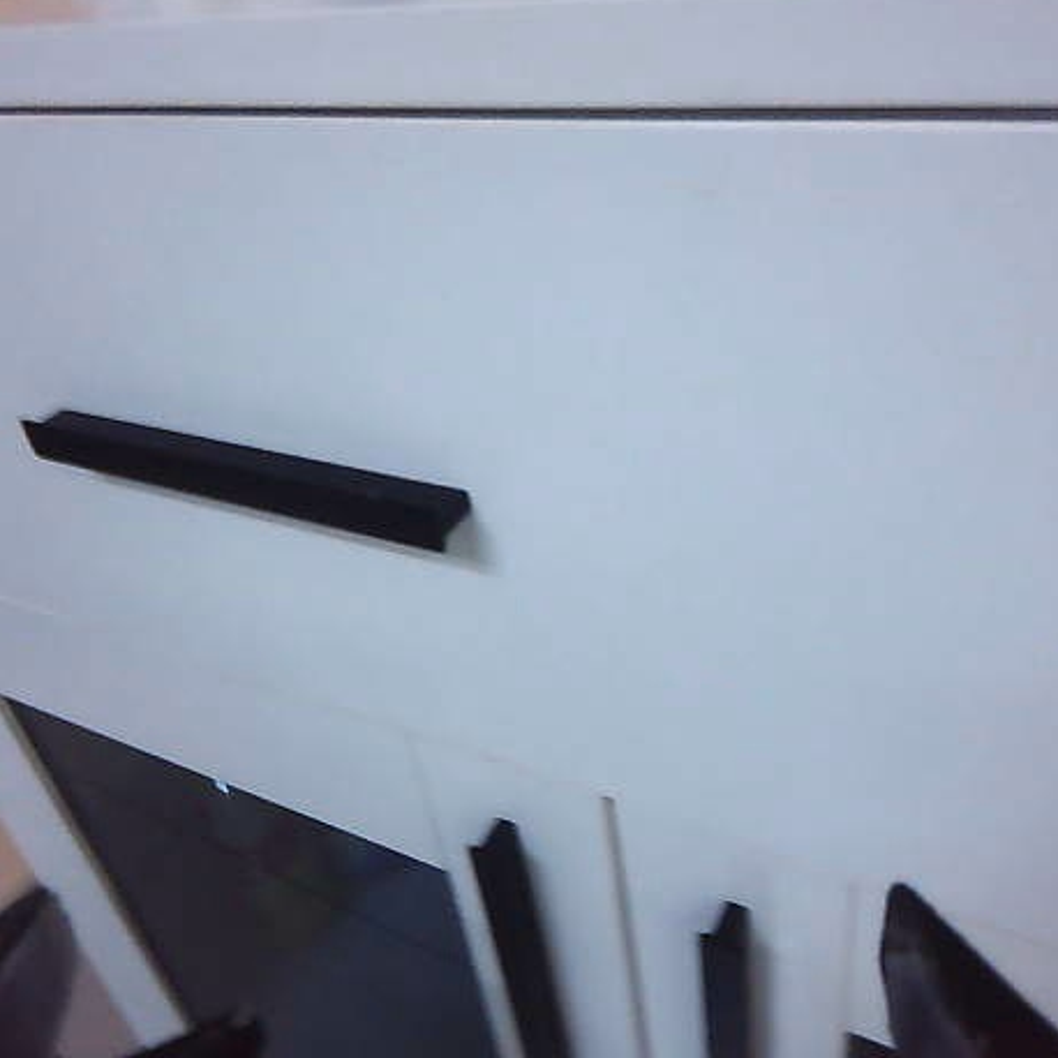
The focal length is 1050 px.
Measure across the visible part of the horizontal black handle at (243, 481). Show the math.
Physical size ~ 1.5 cm
Endpoints: (239, 503), (250, 449)
Apparent size = sqrt((250 - 239)**2 + (503 - 449)**2) = 55 px
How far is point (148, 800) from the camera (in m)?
0.470
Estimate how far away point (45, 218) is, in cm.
26.9
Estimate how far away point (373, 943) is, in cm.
44.7
